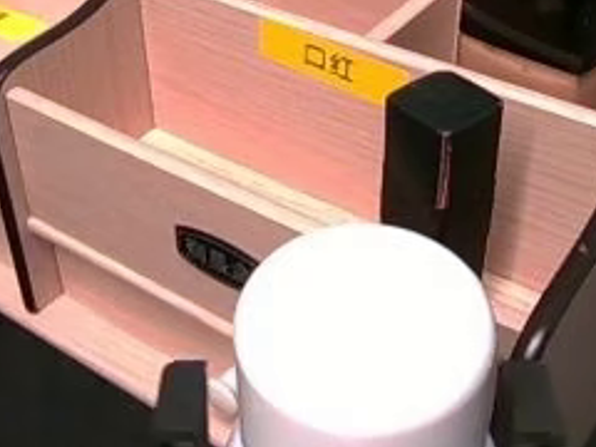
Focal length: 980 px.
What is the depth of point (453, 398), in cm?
11.9
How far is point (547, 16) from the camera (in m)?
0.243
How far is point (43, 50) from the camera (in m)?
0.283
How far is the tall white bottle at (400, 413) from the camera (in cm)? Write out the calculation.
Physical span ≈ 3.2 cm
Endpoints: (239, 418), (490, 411)
Apparent span = √((490 − 239)² + (418 − 411)²) = 251 px
Depth = focal length × physical span / apparent span = 980 × 3.2 / 251 = 12.5 cm
